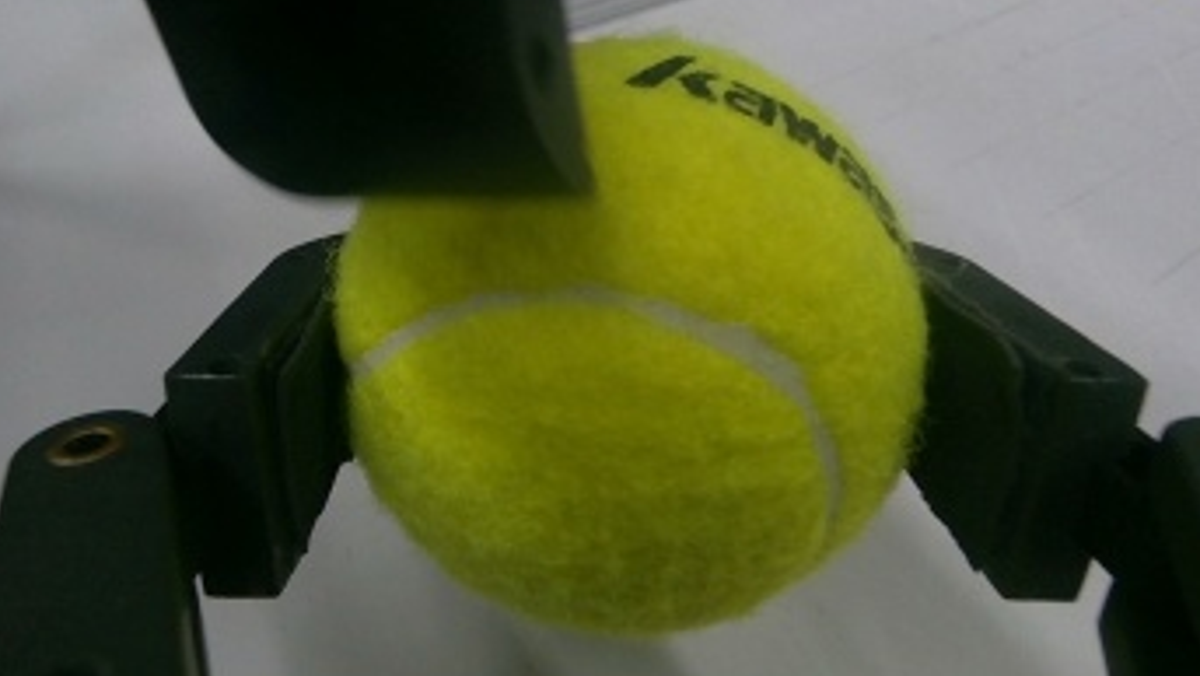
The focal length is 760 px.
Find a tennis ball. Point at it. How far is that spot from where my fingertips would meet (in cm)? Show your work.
Where the fingertips would meet: pixel (611, 310), depth ≈ 11.2 cm
Tennis ball: pixel (631, 352), depth ≈ 5.2 cm
Ahead = object depth - fingertip depth = 5.2 - 11.2 = -6.0 cm
Right of the fingertips ≈ -0.3 cm
Down from the fingertips ≈ -0.1 cm
Straight-line distance = √(ahead² + right² + down²) = √((-6.0)² + (-0.3)² + (-0.1)²) = 6.0 cm
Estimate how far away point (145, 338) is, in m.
0.184
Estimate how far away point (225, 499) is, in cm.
6.3
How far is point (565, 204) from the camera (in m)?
0.054
